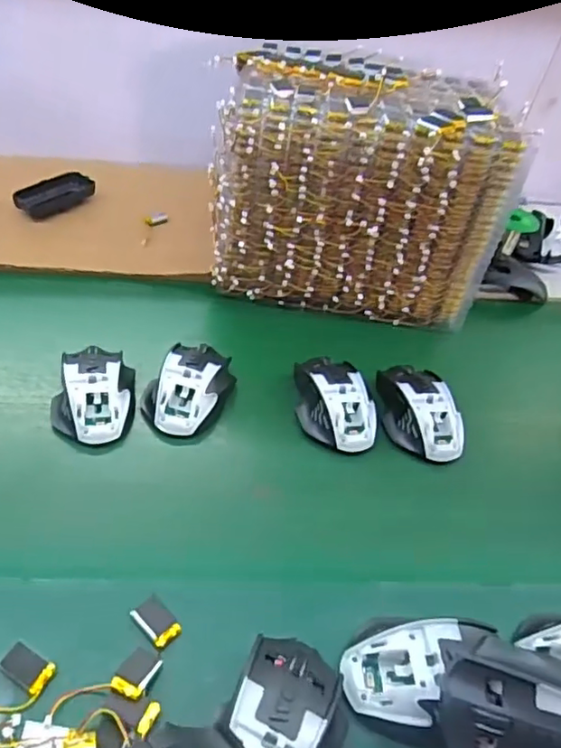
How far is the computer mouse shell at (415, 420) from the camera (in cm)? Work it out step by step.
Opposite edges: (425, 370), (425, 461)
Real span ≈ 9.0 cm
Span in pixels = 461 - 370 = 91 px
Focal length ≈ 580 px
Distance = focal length × real span / span in pixels = 580 × 9.0 / 91 = 57.4 cm
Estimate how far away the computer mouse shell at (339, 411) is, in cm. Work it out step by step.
Opposite edges: (341, 361), (341, 453)
Real span ≈ 8.9 cm
Span in pixels = 453 - 361 = 92 px
Distance = focal length × real span / span in pixels = 580 × 8.9 / 92 = 56.1 cm
